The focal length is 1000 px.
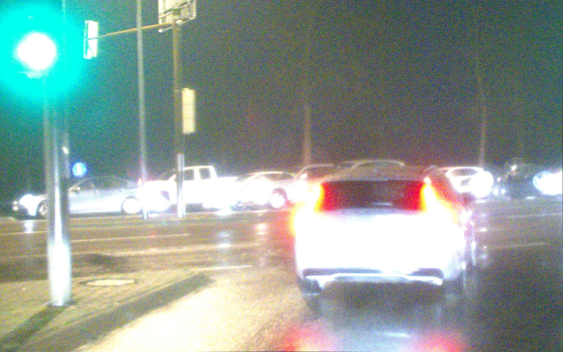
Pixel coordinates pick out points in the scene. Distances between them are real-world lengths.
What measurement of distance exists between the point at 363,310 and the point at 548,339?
2.15 metres

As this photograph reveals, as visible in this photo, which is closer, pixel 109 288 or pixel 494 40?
pixel 109 288

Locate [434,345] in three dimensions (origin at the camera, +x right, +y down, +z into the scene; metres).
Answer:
(1.31, 1.45, 8.48)

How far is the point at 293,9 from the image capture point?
152 ft

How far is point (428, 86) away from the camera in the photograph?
59.3 metres

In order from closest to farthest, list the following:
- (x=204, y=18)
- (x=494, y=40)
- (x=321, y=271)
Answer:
1. (x=321, y=271)
2. (x=204, y=18)
3. (x=494, y=40)

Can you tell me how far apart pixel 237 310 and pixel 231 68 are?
48.9 meters

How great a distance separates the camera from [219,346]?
8.48m

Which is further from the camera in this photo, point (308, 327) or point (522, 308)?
point (522, 308)

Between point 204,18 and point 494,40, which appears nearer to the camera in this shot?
point 204,18

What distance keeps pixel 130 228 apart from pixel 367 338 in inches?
642

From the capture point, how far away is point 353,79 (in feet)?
147

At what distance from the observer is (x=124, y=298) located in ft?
34.5

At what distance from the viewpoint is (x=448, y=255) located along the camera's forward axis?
394 inches

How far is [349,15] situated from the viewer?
154 feet

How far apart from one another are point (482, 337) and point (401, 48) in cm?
5335

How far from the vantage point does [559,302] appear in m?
10.7

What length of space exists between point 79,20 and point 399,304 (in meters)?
4.35

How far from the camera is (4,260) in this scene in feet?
53.2

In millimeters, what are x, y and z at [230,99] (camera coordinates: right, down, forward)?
(-2835, -4212, 58383)

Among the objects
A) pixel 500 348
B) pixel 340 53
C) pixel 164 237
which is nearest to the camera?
pixel 500 348

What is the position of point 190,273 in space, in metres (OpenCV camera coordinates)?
(-1.26, 1.43, 14.23)

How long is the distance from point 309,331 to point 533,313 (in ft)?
8.19
